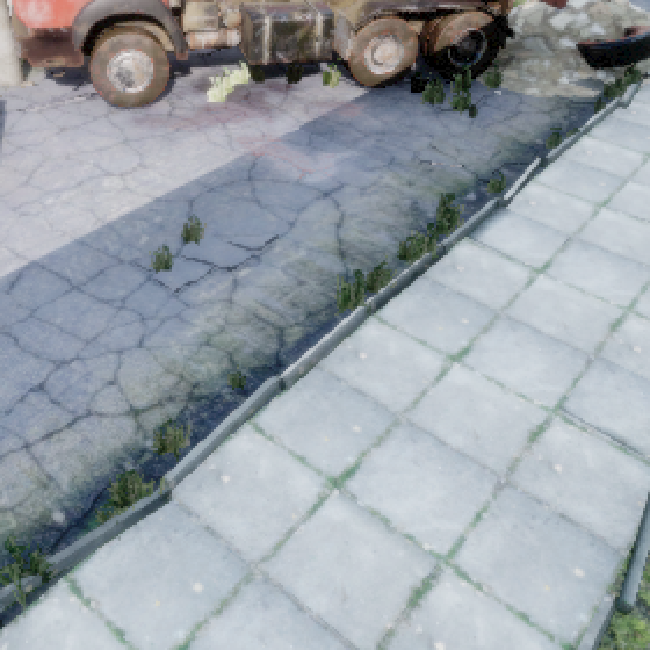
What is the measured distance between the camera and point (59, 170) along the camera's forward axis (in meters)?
9.95

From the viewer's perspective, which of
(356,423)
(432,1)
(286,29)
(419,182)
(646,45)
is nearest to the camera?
(356,423)

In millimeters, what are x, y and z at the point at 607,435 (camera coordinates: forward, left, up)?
(7169, -2462, -907)

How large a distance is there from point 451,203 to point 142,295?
3929 millimetres

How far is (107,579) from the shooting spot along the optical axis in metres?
5.65

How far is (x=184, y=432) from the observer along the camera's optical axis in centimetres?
672

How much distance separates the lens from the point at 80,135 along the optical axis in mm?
10779

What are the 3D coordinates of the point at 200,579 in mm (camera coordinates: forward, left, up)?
(5740, 942, -1811)

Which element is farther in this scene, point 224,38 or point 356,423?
point 224,38

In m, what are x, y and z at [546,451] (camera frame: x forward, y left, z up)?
(6.98, -1.89, -1.03)

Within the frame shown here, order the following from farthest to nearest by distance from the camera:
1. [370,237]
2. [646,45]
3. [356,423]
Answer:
[646,45], [370,237], [356,423]

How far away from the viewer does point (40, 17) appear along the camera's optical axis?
10.1m

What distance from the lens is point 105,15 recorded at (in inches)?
405

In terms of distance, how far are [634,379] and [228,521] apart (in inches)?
165

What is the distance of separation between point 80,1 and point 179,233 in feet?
13.8

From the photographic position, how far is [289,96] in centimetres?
1239

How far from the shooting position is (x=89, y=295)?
799 centimetres

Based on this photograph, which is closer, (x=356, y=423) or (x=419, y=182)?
(x=356, y=423)

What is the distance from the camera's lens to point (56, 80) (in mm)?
12192

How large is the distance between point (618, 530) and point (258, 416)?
3.02m

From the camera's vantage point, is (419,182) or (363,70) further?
(363,70)

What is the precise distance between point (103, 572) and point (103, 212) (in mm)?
4969

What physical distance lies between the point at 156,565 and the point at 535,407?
3.71 m
